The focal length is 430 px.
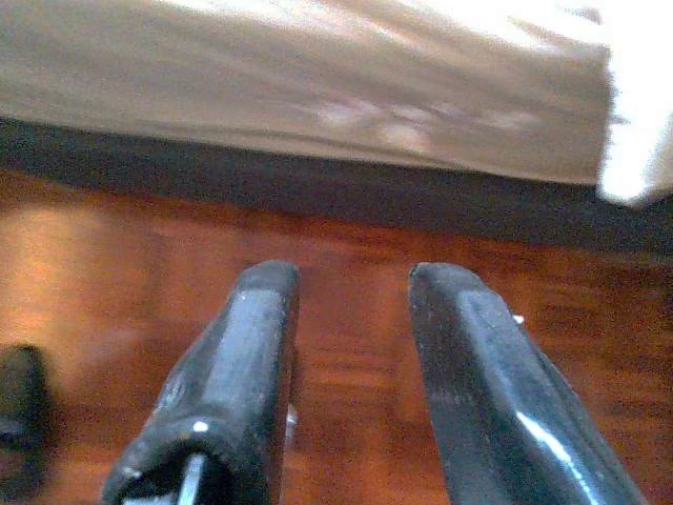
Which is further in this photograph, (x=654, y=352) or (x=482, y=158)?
(x=654, y=352)

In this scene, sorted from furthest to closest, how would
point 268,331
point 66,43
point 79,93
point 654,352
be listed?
1. point 654,352
2. point 79,93
3. point 66,43
4. point 268,331

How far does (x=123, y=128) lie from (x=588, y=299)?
0.876m

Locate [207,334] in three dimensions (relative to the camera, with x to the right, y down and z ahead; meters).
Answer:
(-0.019, 0.013, 0.064)

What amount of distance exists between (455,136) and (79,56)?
341 mm

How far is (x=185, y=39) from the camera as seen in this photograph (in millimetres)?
315

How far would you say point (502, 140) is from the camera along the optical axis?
0.431 metres

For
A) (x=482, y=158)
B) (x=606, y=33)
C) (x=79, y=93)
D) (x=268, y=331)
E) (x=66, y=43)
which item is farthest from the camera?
(x=482, y=158)

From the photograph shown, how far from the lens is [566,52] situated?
31.1cm

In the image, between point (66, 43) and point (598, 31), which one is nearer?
point (598, 31)

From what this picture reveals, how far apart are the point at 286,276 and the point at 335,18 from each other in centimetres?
28.2

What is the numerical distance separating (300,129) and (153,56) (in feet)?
0.487

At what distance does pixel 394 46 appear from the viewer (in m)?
0.321

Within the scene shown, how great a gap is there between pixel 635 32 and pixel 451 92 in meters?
0.144

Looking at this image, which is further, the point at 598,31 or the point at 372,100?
the point at 372,100

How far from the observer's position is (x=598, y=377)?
2.765ft

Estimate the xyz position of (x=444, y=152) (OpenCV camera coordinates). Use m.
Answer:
(0.122, -0.105, 0.461)

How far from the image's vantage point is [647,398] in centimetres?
84.8

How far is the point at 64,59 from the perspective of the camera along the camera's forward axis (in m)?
0.329

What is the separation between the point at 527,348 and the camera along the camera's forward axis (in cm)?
6.3

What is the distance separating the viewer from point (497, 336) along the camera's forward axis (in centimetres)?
6.4

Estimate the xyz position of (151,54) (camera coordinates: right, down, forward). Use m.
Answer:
(-0.142, -0.152, 0.328)

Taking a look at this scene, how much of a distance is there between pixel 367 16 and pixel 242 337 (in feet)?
0.993
